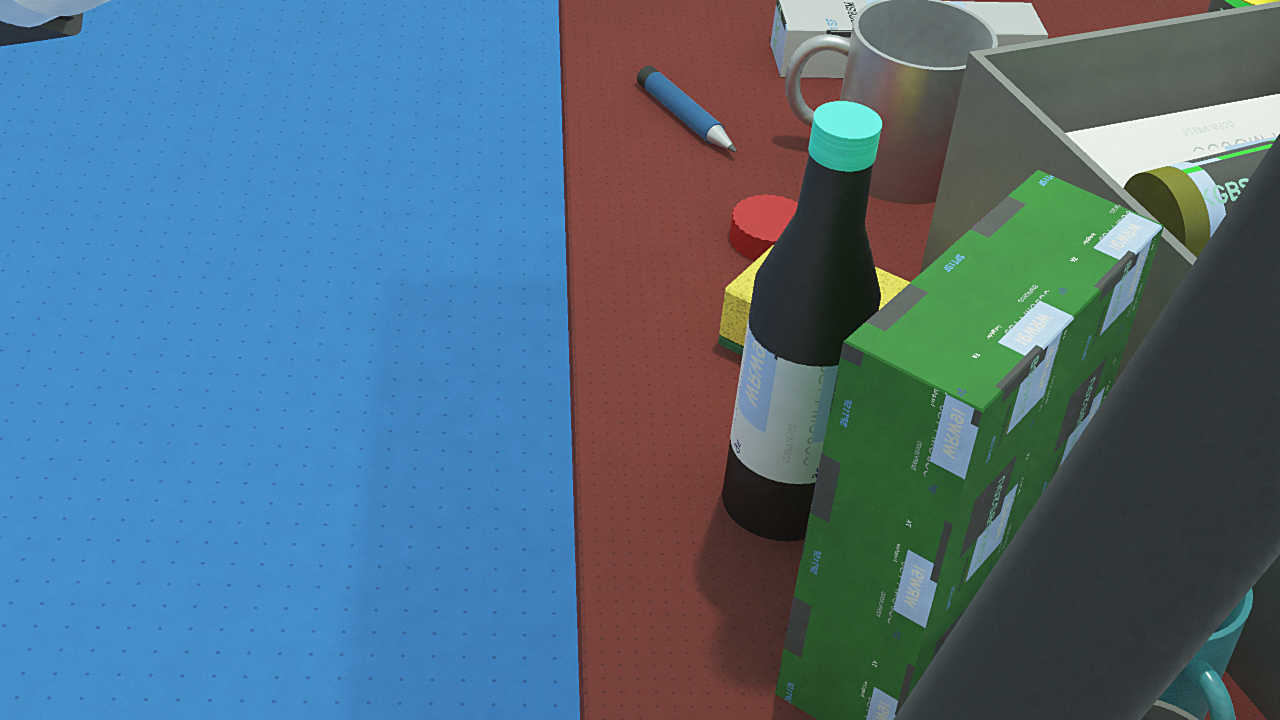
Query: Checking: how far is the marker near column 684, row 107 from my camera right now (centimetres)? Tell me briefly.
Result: Maybe 122.3 cm.
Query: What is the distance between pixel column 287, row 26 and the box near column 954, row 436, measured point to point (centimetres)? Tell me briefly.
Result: 247.0 cm
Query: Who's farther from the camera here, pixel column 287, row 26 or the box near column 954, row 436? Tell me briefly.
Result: Pixel column 287, row 26, by depth.
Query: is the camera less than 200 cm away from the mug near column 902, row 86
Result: Yes.
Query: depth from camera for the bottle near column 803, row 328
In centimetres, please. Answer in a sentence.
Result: Its depth is about 85.3 cm.
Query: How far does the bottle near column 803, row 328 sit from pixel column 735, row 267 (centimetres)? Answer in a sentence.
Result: It comes to 26.5 cm.
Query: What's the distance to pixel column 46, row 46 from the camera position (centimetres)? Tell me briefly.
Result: Around 291.2 cm.
